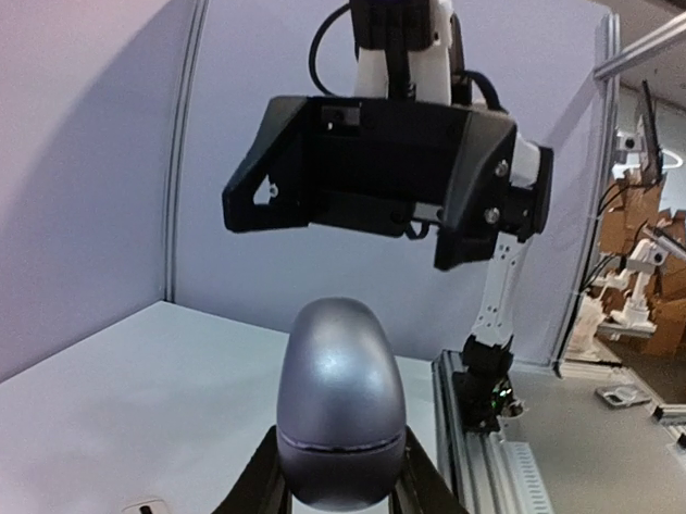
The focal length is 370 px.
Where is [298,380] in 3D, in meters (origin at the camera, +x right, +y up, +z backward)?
(-0.009, -0.025, -0.071)

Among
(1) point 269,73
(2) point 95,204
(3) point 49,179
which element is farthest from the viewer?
(1) point 269,73

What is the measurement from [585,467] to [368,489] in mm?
623

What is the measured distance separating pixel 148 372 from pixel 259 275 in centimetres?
38.6

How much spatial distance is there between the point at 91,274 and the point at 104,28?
49.9cm

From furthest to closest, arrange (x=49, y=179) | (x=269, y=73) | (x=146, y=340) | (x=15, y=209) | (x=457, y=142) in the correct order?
(x=269, y=73)
(x=146, y=340)
(x=49, y=179)
(x=15, y=209)
(x=457, y=142)

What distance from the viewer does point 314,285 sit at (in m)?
0.883

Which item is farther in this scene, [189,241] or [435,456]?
[189,241]

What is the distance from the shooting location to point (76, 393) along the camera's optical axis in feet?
1.529

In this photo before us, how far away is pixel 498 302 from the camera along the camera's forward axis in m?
0.546

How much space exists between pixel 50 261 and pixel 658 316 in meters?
4.418

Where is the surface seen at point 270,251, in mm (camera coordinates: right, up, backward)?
(-176, 13, -886)

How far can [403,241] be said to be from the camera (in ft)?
2.706

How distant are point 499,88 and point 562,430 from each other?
0.717 m

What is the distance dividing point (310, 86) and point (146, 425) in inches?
29.76

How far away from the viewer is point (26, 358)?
1.585 ft

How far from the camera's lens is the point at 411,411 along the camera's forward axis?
60.6 centimetres

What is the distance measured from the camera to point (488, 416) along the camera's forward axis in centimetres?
58.1

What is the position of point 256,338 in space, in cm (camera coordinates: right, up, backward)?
(-19.3, -18.2, -79.7)

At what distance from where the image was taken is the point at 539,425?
1.875 ft

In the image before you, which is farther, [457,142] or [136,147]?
[136,147]

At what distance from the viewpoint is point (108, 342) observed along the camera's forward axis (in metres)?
0.640

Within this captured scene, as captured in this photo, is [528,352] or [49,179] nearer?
[49,179]
